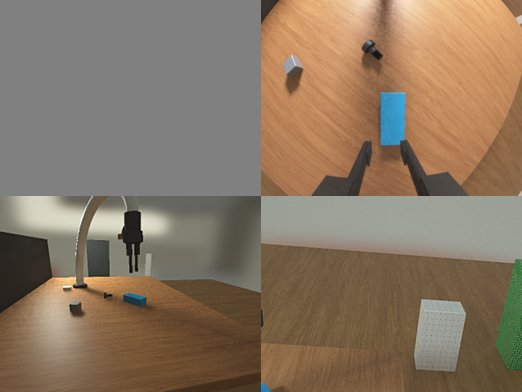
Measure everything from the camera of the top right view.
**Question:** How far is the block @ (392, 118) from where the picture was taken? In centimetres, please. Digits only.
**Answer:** 25.2

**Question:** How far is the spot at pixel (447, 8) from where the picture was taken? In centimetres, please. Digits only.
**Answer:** 29.2

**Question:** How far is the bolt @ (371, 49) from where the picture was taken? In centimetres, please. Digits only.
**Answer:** 25.6

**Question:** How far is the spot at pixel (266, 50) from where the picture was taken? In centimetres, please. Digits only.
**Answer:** 24.6

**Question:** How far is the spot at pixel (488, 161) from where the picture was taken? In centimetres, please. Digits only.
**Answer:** 135.1

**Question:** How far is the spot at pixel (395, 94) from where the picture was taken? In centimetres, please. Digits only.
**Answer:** 25.1

